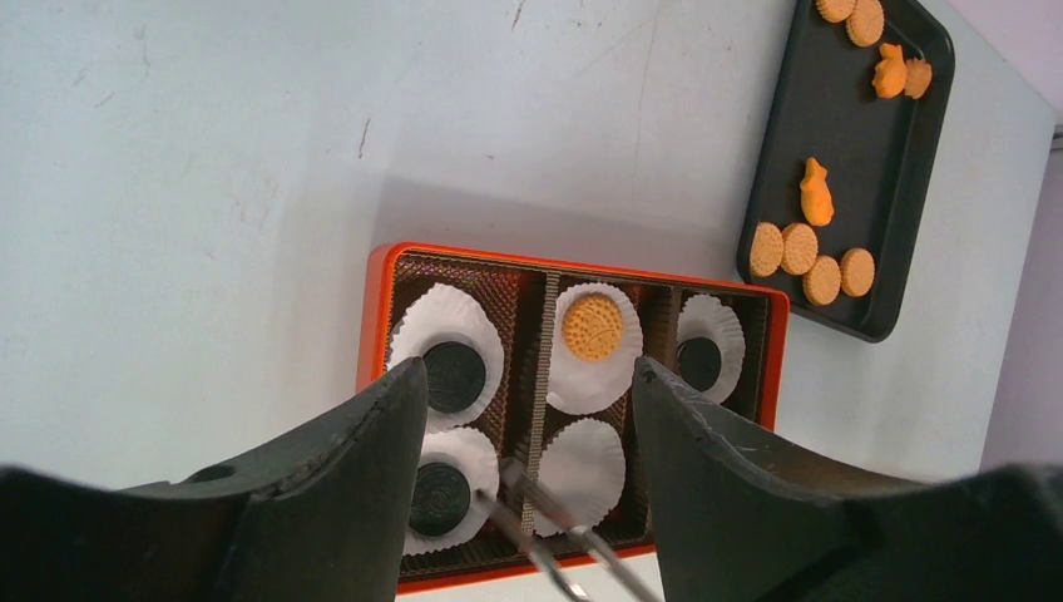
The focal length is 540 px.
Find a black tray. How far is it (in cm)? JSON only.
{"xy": [869, 134], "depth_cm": 55.4}
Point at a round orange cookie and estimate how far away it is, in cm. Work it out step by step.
Location: (592, 326)
Endpoints: (578, 298), (607, 357)
Apparent span = sqrt((607 - 578)^2 + (357 - 298)^2) = 66 px
Actual span: about 5.1 cm
Depth = focal length * actual span / apparent span = 540 * 5.1 / 66 = 41.7 cm
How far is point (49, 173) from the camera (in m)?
0.264
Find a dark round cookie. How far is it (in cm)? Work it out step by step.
Location: (440, 488)
Endpoints: (435, 536), (447, 464)
Apparent span = sqrt((447 - 435)^2 + (536 - 464)^2) = 73 px
Actual span: about 4.6 cm
Depth = focal length * actual span / apparent span = 540 * 4.6 / 73 = 34.0 cm
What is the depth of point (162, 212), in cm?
28.6
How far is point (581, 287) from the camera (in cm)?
38.8
